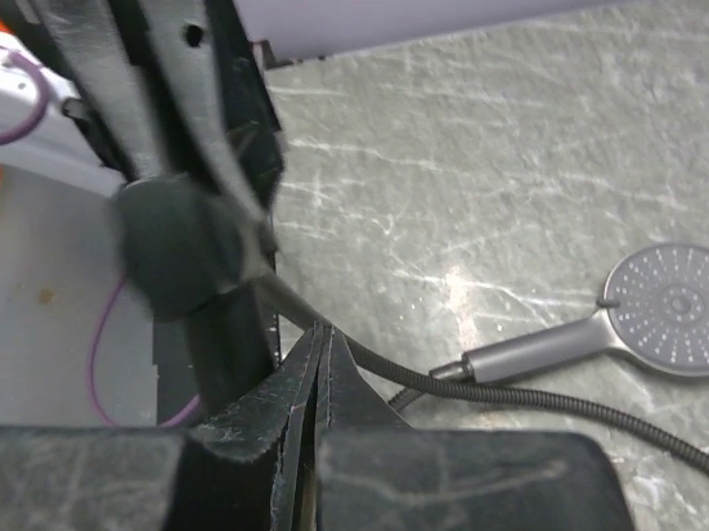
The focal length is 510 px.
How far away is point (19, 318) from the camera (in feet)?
1.715

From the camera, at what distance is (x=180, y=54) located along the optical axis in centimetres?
16.8

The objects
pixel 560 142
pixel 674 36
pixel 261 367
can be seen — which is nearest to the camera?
pixel 261 367

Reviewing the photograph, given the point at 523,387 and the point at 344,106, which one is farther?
the point at 344,106

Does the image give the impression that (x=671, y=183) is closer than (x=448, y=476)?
No

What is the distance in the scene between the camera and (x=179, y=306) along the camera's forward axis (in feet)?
0.333

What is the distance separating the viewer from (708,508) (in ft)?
1.264

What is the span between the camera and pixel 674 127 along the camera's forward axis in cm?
54.0

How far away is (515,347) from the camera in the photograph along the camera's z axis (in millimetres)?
427

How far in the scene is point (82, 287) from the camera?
0.530 m

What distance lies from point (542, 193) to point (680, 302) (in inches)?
6.45

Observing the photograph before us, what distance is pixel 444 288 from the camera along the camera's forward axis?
0.488 m

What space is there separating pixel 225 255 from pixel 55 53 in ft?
0.423

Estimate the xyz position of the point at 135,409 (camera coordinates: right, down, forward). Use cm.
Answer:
(-20.6, 13.5, 46.4)

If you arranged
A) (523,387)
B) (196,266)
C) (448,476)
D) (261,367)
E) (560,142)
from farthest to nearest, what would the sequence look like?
(560,142), (523,387), (261,367), (196,266), (448,476)

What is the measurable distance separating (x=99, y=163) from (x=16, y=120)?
0.060 meters

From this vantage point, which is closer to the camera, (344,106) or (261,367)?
(261,367)

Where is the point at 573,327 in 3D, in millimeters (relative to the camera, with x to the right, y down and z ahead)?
(188, 53, 436)

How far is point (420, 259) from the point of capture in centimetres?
50.5

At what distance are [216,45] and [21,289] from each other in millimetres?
489

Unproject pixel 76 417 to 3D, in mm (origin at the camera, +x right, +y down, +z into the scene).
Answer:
(-265, 145, 468)

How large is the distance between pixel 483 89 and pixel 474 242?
0.202 m

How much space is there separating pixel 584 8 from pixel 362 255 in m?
0.432
